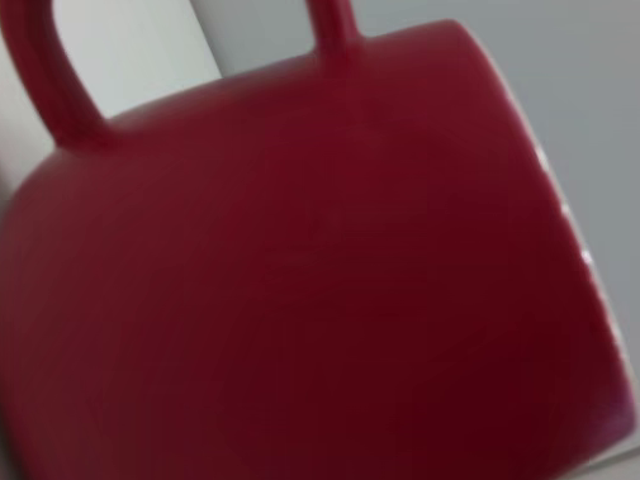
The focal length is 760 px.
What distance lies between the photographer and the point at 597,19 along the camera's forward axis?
0.440 meters

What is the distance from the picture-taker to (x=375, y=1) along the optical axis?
1.459 feet

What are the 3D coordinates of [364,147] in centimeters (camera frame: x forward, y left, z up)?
(11.5, -0.7, 1.4)

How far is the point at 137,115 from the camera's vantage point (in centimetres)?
13.6

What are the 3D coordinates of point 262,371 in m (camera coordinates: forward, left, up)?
(0.112, 0.008, -0.019)

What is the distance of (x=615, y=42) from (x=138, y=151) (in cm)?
39.0

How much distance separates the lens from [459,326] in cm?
10.9

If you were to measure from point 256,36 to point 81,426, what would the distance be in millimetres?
364

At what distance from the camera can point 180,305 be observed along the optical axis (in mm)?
113

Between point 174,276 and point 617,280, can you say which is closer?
point 174,276

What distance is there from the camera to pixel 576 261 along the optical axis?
109 mm

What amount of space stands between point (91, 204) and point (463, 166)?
5.8cm

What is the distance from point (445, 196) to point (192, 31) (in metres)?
0.334

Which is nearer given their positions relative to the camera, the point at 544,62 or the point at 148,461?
the point at 148,461

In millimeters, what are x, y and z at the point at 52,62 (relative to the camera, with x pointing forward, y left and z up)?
(131, 45, 30)

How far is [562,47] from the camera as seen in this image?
45.0 centimetres

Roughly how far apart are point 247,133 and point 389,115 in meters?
0.023

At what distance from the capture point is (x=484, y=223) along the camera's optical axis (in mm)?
109

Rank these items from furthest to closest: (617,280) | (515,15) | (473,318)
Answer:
(617,280) → (515,15) → (473,318)

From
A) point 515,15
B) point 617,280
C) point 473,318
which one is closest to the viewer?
point 473,318

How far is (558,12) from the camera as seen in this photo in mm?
441

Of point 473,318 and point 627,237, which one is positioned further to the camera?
point 627,237

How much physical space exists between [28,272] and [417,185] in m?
0.062
